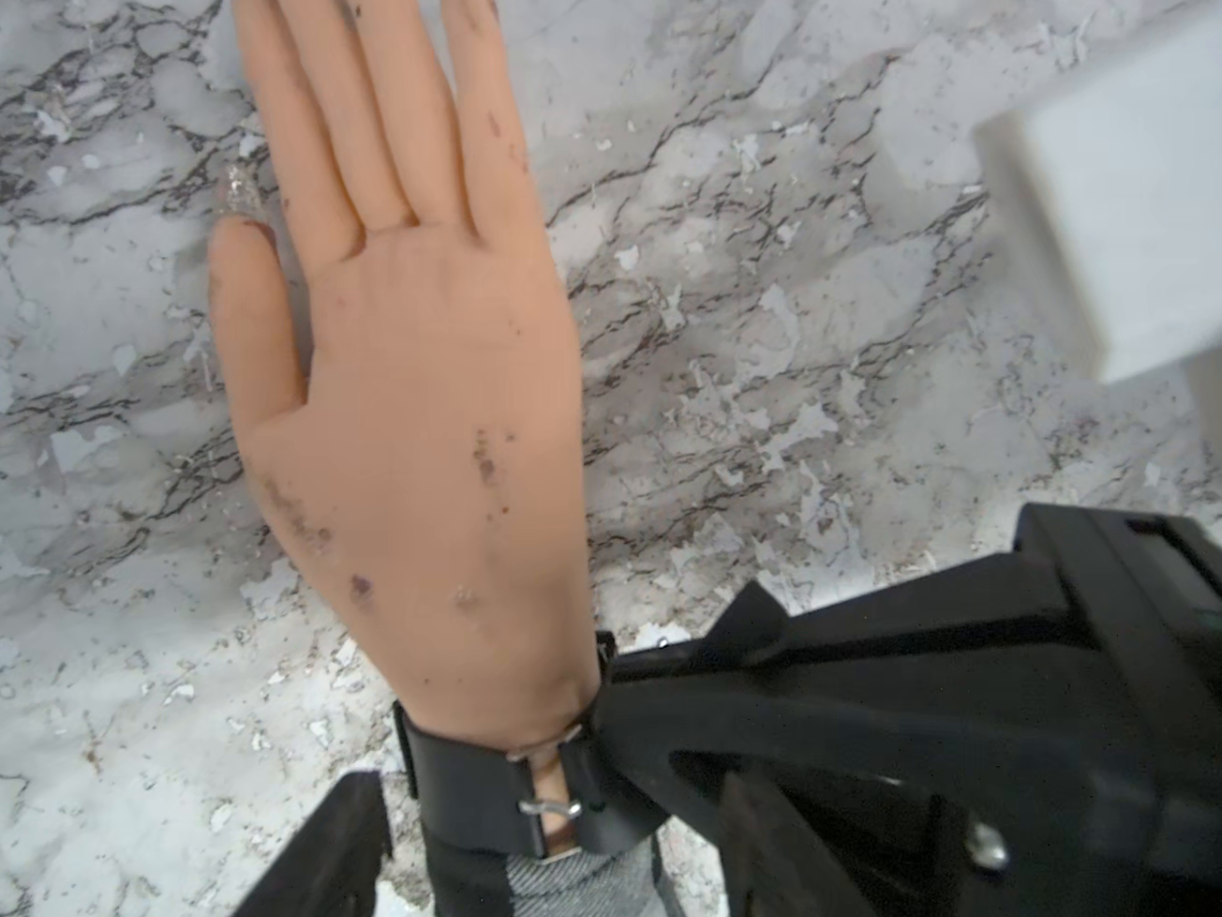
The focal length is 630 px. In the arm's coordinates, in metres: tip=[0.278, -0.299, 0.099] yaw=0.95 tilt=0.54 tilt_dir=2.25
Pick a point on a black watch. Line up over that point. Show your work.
Black watch: at (485, 808)
Spot straight below the gripper: (499, 645)
Gap right in the picture ≈ -0.007 m
Gap up in the picture ≈ -0.017 m
Picture right, in the arm's axes = (cos(yaw), sin(yaw)) = (cos(0.95), sin(0.95)) = (0.582, 0.813)
Picture up, in the arm's axes = (-sin(yaw), cos(yaw)) = (-0.813, 0.582)
Move = gap right × picture right + gap up × picture up = -0.007 × (0.582, 0.813) + (-0.017) × (-0.813, 0.582) = (0.010, -0.016) m
Target = tip + move = (0.278, -0.299) + (0.010, -0.016) = (0.288, -0.315) m
Distance to move = √(0.010² + (-0.016)²) = 0.019 m
Already lined up (within 0.02 m)? 0.019 < 0.02, so yes
